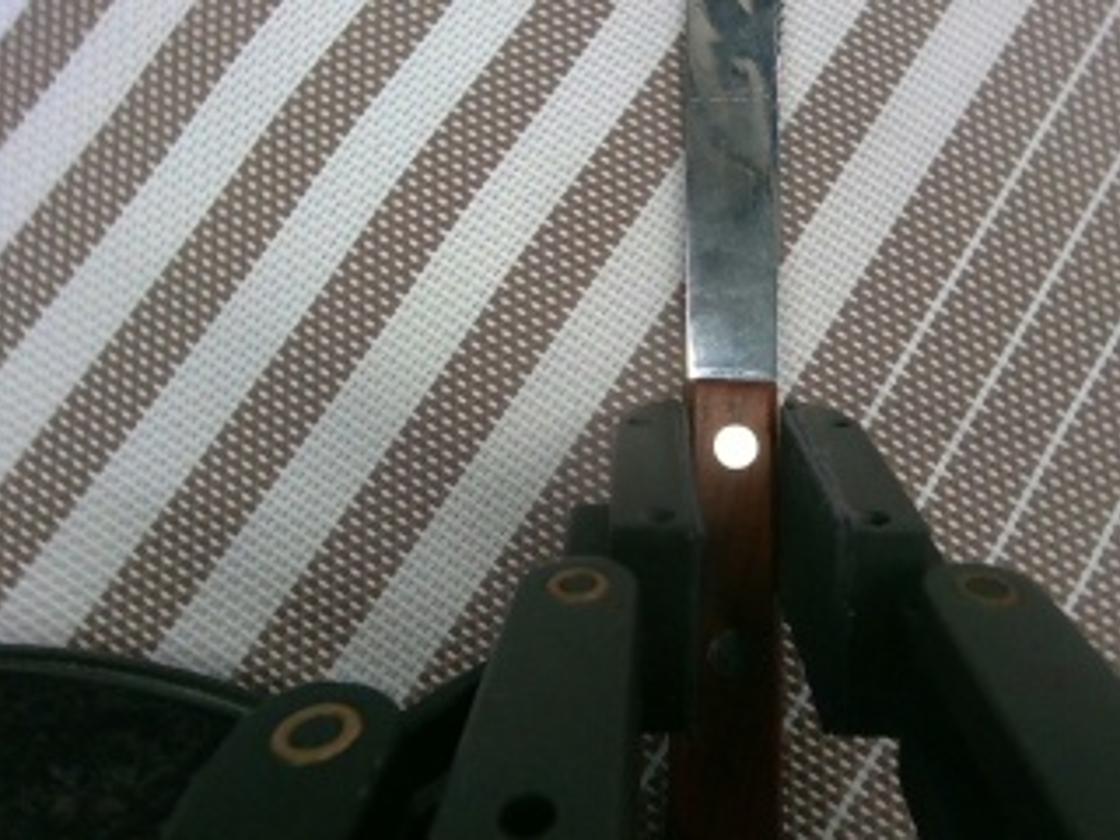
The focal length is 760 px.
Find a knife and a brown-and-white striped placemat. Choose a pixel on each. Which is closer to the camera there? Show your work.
Knife: at (726, 754), depth ≈ 8.5 cm
Brown-and-white striped placemat: at (302, 215), depth ≈ 11.8 cm
Depths: 8.5 < 11.8
Closer: knife
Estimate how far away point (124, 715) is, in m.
0.085
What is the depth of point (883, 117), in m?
0.122
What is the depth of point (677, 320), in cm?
10.9
